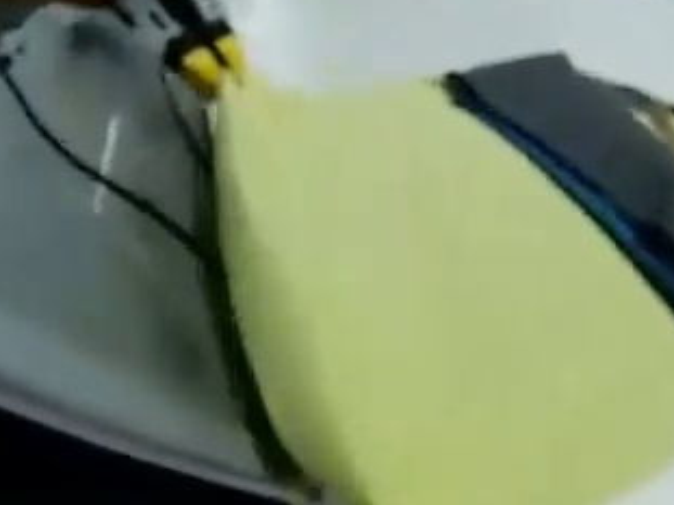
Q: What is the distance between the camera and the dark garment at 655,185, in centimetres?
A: 25.4 centimetres
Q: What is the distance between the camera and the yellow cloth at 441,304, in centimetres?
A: 18.4 centimetres
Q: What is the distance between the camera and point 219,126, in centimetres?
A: 28.0 centimetres
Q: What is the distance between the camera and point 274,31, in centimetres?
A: 60.2 centimetres
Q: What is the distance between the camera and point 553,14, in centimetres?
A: 57.2 centimetres
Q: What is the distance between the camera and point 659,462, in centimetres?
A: 13.6 centimetres
